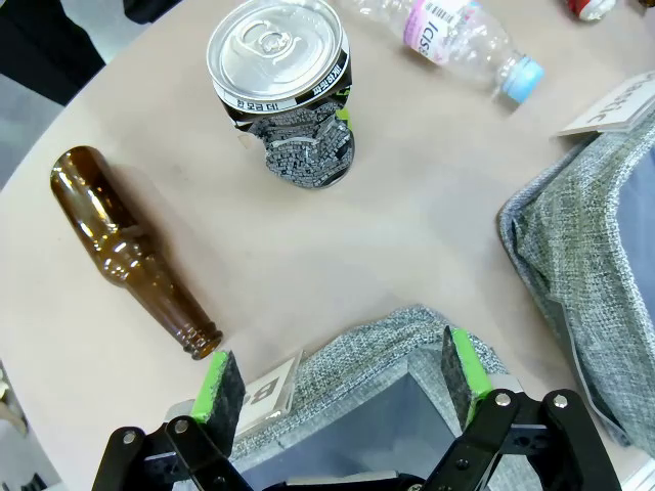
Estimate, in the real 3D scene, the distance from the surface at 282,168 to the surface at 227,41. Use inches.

About 4.0 in

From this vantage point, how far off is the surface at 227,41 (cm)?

About 12.7 cm

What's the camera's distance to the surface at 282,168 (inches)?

About 8.8 in

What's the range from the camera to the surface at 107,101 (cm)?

About 28.9 cm

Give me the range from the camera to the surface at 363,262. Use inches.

About 9.6 in

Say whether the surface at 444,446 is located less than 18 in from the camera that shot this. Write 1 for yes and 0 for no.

1

